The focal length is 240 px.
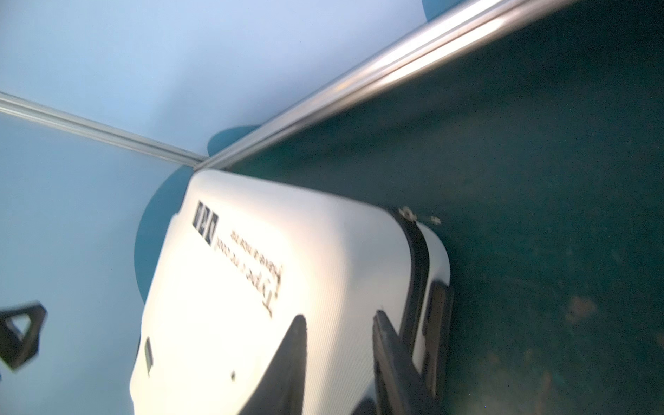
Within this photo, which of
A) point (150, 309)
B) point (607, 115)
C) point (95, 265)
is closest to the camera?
point (607, 115)

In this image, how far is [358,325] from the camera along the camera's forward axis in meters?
0.134

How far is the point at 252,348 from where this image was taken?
5.95 inches

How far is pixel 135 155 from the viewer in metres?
0.678

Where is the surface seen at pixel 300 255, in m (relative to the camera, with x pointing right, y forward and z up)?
(-0.018, 0.139, -0.026)

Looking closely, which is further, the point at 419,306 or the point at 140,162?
the point at 140,162

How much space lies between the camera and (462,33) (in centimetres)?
22.9

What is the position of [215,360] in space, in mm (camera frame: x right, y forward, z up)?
(-85, 176, -103)

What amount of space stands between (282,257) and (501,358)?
23.1 cm

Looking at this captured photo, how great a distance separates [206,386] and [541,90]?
1.284 feet

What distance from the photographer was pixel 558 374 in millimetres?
201

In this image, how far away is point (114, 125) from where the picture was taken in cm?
62.0

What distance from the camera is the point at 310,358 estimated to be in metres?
0.127

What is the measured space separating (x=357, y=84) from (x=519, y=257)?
258mm

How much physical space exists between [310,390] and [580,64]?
13.46 inches

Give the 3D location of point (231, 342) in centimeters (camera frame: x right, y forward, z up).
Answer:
(-6.9, 16.7, -8.7)

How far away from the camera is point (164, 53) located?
0.357 metres

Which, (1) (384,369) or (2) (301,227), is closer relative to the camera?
(1) (384,369)

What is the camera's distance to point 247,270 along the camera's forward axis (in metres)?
0.170

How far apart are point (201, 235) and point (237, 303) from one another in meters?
0.102

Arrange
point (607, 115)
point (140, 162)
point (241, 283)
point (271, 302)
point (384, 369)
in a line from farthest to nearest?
point (140, 162), point (607, 115), point (241, 283), point (271, 302), point (384, 369)

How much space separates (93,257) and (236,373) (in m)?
0.723

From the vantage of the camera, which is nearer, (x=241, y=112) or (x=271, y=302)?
(x=271, y=302)
